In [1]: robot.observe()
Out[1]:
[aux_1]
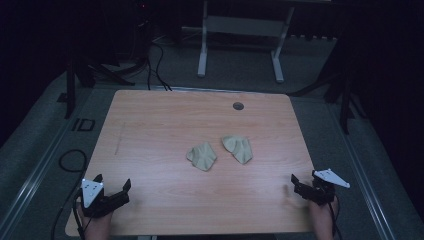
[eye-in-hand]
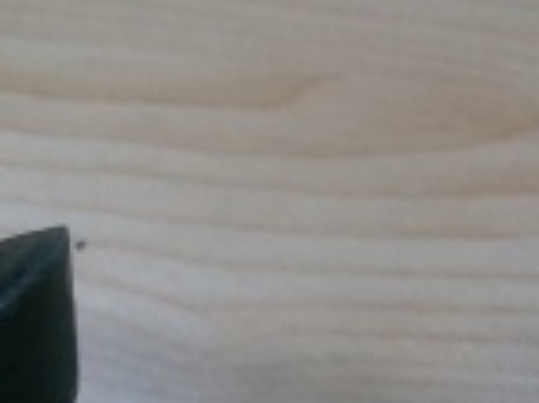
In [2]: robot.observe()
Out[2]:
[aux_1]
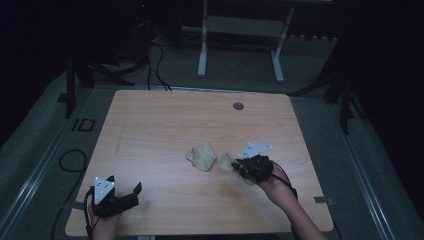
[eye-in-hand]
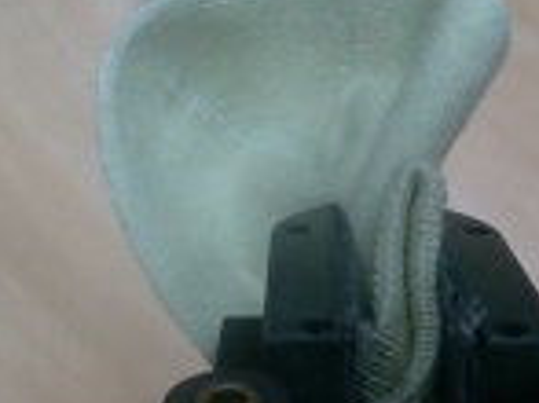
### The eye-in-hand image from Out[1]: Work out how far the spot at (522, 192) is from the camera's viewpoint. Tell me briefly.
Looks like 16.1 cm.

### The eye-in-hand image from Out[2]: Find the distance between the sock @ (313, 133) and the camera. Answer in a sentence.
Its depth is about 13.2 cm.

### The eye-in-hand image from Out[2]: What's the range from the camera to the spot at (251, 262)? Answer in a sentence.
Its depth is about 12.8 cm.

